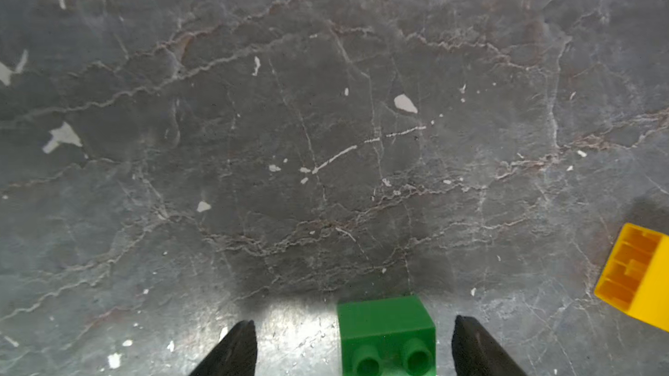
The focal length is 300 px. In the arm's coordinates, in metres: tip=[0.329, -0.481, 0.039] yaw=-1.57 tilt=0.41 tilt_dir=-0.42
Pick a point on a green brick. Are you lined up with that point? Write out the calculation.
Green brick: pixel (388, 328)
Where the gripper would land: (355, 340)
Error right in the image ≈ 0.010 m
Error up in the image ≈ 0.004 m
Image right, in the arm's axes = (cos(yaw), sin(yaw)) = (cos(-1.57), sin(-1.57)) = (0.001, -1.000)
Image up, in the arm's axes = (-sin(yaw), cos(yaw)) = (1.000, 0.001)
Move = error right × image right + error up × image up = 0.010 × (0.001, -1.000) + 0.004 × (1.000, 0.001) = (0.004, -0.010) m
Target = tip + move = (0.329, -0.481) + (0.004, -0.010) = (0.333, -0.491) m
Length of the move = √(0.004² + (-0.010)²) = 0.011 m
Lined up (within 0.02 m)? 0.011 < 0.02, so yes
